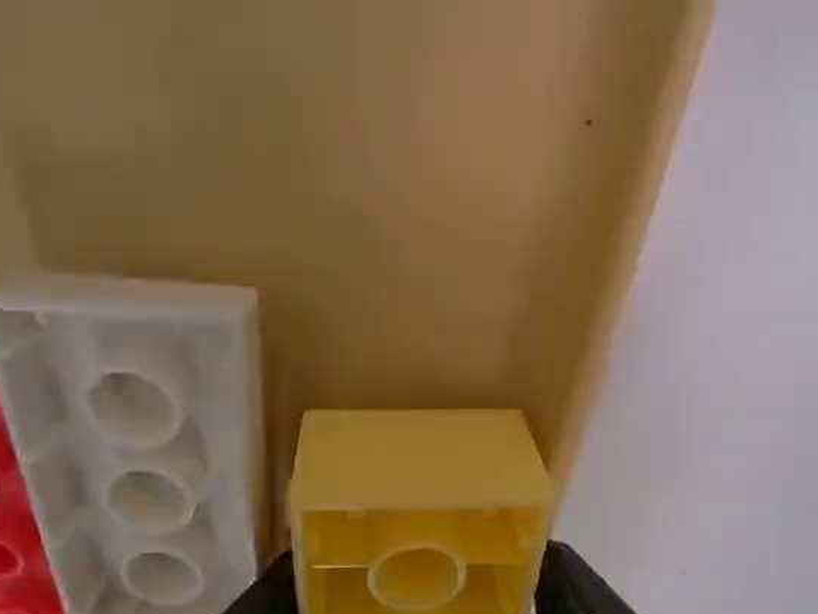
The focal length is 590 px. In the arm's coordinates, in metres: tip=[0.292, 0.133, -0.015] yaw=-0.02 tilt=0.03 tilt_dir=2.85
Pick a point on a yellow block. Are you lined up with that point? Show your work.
Yellow block: pixel (426, 463)
Going straight down, the gripper lands at: (426, 577)
Gap right in the picture ≈ 0.000 m
Gap up in the picture ≈ 0.029 m
Picture right, in the arm's axes = (cos(yaw), sin(yaw)) = (cos(-0.02), sin(-0.02)) = (1.000, -0.020)
Picture up, in the arm's axes = (-sin(yaw), cos(yaw)) = (0.020, 1.000)
Move = gap right * picture right + gap up * picture up = 0.000 * (1.000, -0.020) + 0.029 * (0.020, 1.000) = (0.001, 0.029) m
Goal = tip + move = (0.292, 0.133) + (0.001, 0.029) = (0.293, 0.162) m
Distance to move = sqrt(0.001^2 + 0.029^2) = 0.029 m
Lined up (within 0.02 m)? 0.029 >= 0.02, so no
